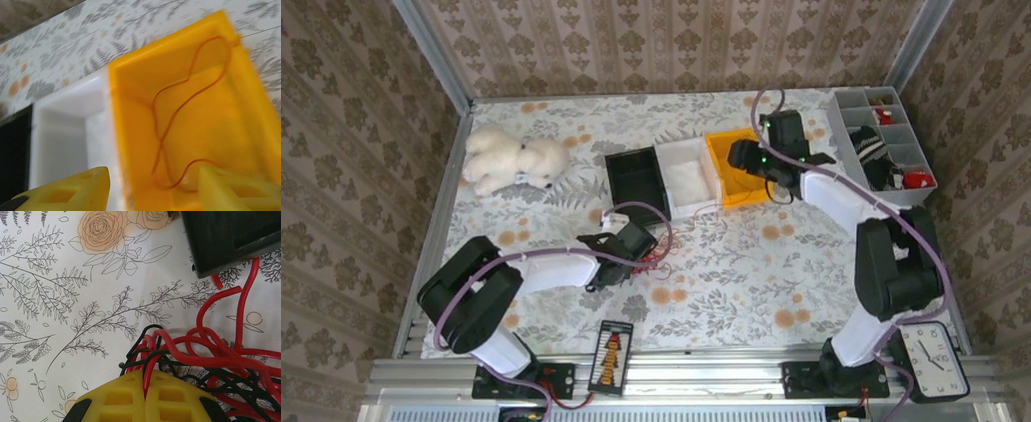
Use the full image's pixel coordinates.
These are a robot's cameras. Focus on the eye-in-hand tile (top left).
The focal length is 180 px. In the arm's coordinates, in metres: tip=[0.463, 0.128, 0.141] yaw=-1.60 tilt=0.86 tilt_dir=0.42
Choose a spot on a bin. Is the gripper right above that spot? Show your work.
Bin: pixel (262, 133)
Where the gripper would land: (203, 167)
Gap right in the image ~ 0.056 m
Gap up in the image ~ 0.023 m
Image right, in the arm's axes = (cos(yaw), sin(yaw)) = (cos(-1.60), sin(-1.60)) = (-0.029, -1.000)
Image up, in the arm's axes = (-sin(yaw), cos(yaw)) = (1.000, -0.029)
Move = gap right * image right + gap up * image up = 0.056 * (-0.029, -1.000) + 0.023 * (1.000, -0.029) = (0.021, -0.057) m
Target = tip + move = (0.463, 0.128) + (0.021, -0.057) = (0.484, 0.071) m
Distance to move = sqrt(0.021**2 + (-0.057)**2) = 0.061 m
Lined up (within 0.02 m)? 0.061 >= 0.02, so no
